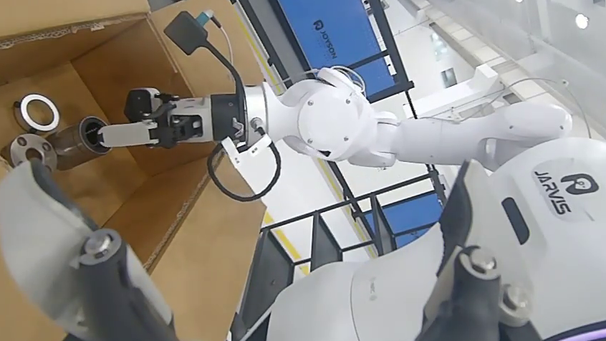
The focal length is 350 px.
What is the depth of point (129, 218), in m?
0.458
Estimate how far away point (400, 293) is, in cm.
48.8
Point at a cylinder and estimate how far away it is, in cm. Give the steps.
Pixel: (77, 144)
Opposite edges: (74, 125), (88, 161)
Size in the image = √((88 - 74)² + (161 - 125)²) = 39 px
Real size ≈ 4.6 cm
Distance from the camera = focal length · real size / size in the image = 350 · 4.6 / 39 = 41.3 cm
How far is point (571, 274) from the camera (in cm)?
32.0
